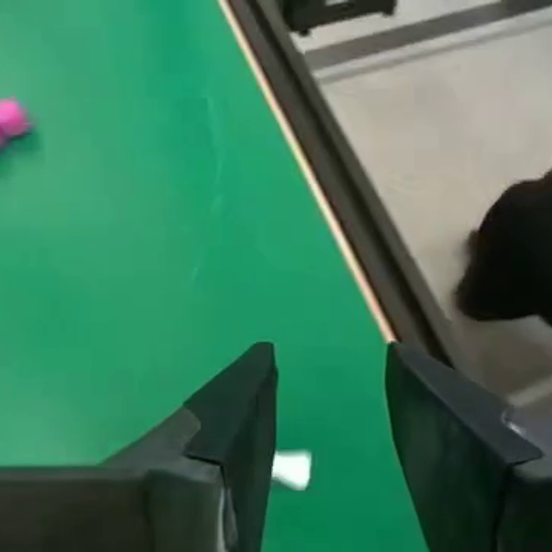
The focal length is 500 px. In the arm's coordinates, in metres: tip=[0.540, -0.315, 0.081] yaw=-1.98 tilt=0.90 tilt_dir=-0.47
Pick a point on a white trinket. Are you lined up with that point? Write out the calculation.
White trinket: pixel (292, 466)
Spot straight below the gripper: (302, 435)
Error right in the image ≈ -0.003 m
Error up in the image ≈ -0.010 m
Image right, in the arm's axes = (cos(yaw), sin(yaw)) = (cos(-1.98), sin(-1.98)) = (-0.398, -0.917)
Image up, in the arm's axes = (-sin(yaw), cos(yaw)) = (0.917, -0.398)
Move = error right × image right + error up × image up = -0.003 × (-0.398, -0.917) + (-0.010) × (0.917, -0.398) = (-0.008, 0.007) m
Target = tip + move = (0.540, -0.315) + (-0.008, 0.007) = (0.532, -0.308) m
Length of the move = √((-0.008)² + 0.007²) = 0.011 m
Lined up (within 0.02 m)? 0.011 < 0.02, so yes
